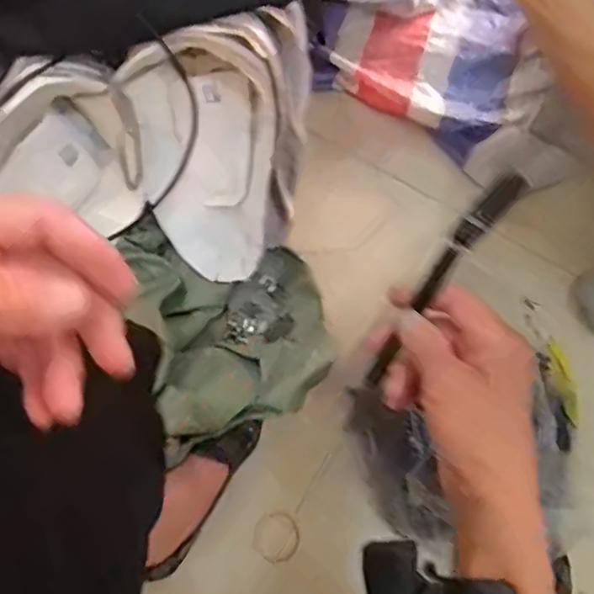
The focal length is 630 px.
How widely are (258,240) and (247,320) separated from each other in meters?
0.103

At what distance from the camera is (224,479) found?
2.143 ft

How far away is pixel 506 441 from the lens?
0.297 meters

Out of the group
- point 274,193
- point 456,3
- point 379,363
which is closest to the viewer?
point 379,363

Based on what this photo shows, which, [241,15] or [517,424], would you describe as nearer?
[517,424]

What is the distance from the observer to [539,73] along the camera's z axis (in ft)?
2.719

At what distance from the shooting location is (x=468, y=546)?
297mm

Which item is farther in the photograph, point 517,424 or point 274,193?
point 274,193

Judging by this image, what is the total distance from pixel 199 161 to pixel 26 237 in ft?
1.684

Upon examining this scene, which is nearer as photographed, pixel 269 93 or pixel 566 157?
pixel 269 93

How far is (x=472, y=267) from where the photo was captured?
87.1cm

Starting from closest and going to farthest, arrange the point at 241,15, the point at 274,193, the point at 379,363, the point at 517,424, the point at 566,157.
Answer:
the point at 517,424
the point at 379,363
the point at 241,15
the point at 274,193
the point at 566,157

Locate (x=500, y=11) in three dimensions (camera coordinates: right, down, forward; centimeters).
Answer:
(28.0, -39.4, 86.6)

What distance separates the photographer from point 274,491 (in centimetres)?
70.8

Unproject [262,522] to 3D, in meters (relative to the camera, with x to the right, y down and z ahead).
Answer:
(-0.039, 0.251, 0.699)

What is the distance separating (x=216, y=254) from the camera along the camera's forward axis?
28.80 inches

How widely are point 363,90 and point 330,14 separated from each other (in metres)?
0.131

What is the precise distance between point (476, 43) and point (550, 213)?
253mm

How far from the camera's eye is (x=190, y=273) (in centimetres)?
72.6

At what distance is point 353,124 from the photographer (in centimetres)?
83.5

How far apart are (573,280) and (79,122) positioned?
63.9 cm

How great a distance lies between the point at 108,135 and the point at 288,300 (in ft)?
0.911

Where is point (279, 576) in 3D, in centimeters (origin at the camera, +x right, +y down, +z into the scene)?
(-1.9, 30.5, 68.5)
